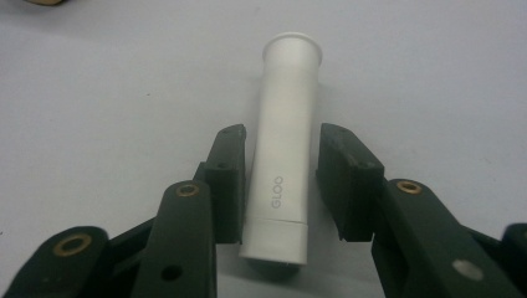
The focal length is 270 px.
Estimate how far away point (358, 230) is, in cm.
7.4
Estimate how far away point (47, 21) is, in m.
0.155
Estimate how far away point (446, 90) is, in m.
0.130
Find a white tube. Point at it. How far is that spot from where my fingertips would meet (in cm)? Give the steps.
Where the fingertips would meet: pixel (284, 164), depth: about 11.2 cm
White tube: pixel (275, 229), depth: about 8.1 cm
Forward = object depth - fingertip depth = 8.1 - 11.2 = -3.1 cm
Right of the fingertips: about -0.5 cm
Down from the fingertips: about 1.8 cm
Distance = sqrt(forward^2 + right^2 + down^2) = sqrt((-3.1)^2 + (-0.5)^2 + 1.8^2) = 3.6 cm
